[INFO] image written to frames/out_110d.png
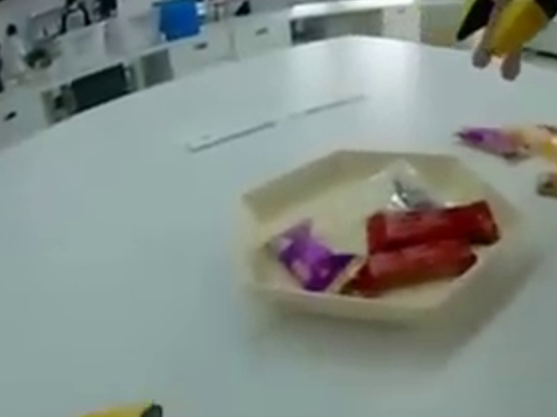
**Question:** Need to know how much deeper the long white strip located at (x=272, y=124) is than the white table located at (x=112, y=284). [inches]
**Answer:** 10.6 inches.

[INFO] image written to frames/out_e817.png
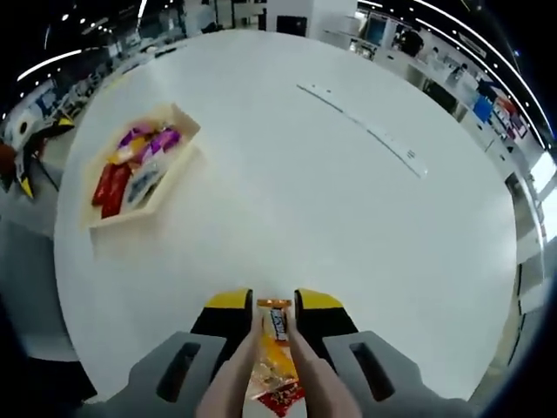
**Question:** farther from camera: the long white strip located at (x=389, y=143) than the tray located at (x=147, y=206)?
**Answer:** Yes.

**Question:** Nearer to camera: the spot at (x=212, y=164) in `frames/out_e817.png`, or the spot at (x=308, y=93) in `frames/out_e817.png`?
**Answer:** The spot at (x=212, y=164) in `frames/out_e817.png`.

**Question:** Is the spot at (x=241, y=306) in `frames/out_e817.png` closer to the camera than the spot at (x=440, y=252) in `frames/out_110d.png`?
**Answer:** Yes.

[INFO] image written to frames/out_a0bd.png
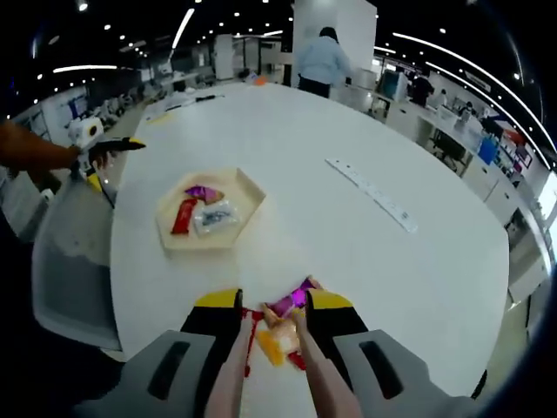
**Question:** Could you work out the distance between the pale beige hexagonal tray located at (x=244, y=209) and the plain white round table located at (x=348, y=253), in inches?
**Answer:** 8.0 inches.

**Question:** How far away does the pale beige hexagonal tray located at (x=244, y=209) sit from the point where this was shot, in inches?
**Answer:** 13.6 inches.

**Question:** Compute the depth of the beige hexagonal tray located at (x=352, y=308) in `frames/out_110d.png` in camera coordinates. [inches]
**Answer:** 9.6 inches.

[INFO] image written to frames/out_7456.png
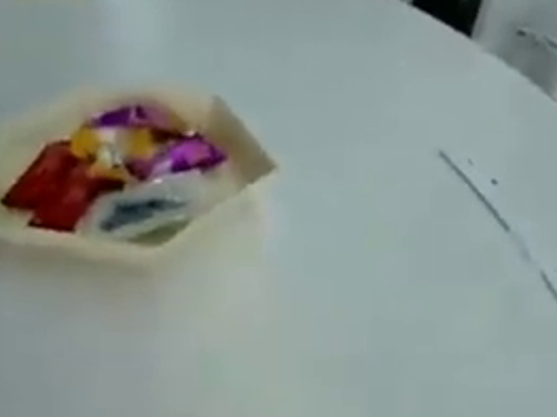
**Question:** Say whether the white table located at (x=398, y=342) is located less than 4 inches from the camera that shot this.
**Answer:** No.

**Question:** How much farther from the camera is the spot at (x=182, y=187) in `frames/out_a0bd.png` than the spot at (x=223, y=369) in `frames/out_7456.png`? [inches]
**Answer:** 5.7 inches.

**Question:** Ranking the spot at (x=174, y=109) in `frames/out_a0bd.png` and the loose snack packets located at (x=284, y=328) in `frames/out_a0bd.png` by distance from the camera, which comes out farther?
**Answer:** The spot at (x=174, y=109) in `frames/out_a0bd.png`.

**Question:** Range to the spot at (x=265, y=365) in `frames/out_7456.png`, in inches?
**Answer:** 8.8 inches.

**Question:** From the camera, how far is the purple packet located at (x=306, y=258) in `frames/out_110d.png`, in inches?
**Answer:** 11.2 inches.

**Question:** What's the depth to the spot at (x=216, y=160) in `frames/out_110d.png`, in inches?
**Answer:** 20.9 inches.

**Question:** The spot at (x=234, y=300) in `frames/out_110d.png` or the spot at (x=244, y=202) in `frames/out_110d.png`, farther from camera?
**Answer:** The spot at (x=244, y=202) in `frames/out_110d.png`.

